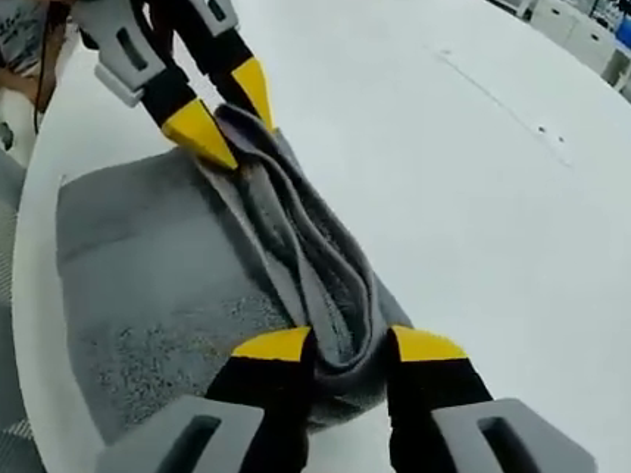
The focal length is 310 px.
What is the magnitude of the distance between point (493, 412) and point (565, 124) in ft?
1.558

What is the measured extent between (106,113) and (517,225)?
1.455ft

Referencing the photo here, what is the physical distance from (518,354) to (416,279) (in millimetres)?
96

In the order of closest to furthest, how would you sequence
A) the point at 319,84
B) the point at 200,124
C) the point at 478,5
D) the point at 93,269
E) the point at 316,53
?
the point at 200,124
the point at 93,269
the point at 319,84
the point at 316,53
the point at 478,5

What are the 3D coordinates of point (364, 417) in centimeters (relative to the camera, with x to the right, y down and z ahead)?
(2.5, 10.7, 15.8)

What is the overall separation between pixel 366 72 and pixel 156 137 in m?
0.256

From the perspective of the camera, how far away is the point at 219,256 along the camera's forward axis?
6.98 inches

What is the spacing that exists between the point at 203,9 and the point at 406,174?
0.664 feet

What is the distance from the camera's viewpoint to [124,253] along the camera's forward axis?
177 mm

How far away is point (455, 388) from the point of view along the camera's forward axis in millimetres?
70

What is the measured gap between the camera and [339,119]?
0.287 meters

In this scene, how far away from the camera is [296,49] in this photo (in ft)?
1.191

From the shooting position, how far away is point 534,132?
0.306m

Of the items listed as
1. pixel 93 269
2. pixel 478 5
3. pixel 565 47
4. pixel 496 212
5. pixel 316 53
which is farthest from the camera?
pixel 565 47

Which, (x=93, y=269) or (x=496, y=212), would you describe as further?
(x=496, y=212)

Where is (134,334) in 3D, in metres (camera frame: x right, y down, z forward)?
(-0.104, 0.059, 0.151)

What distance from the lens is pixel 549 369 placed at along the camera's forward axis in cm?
16.6

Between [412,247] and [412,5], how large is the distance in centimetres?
63.4

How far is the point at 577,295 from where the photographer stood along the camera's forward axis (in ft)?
0.639

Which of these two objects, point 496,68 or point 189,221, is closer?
point 189,221

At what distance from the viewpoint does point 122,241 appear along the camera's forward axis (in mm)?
181

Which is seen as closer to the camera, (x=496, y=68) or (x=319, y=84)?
(x=319, y=84)

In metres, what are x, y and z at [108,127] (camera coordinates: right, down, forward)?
(-0.230, -0.109, 0.270)
